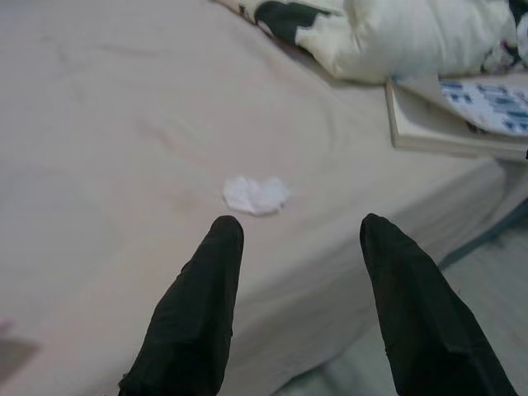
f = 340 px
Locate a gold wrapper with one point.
I don't see any gold wrapper in this image.
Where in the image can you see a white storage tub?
There isn't a white storage tub in this view.
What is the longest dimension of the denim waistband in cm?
I can't spot any denim waistband.
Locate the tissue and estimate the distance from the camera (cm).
(256, 193), 37.1 cm
